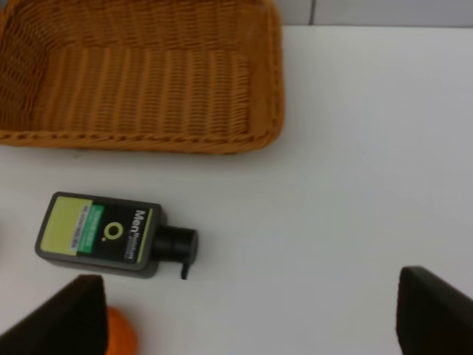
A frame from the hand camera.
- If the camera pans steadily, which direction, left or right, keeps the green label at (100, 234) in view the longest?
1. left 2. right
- 1.
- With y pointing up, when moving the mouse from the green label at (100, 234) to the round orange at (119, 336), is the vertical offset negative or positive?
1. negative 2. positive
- 1.
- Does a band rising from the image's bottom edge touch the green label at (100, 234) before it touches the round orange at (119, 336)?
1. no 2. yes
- 1.
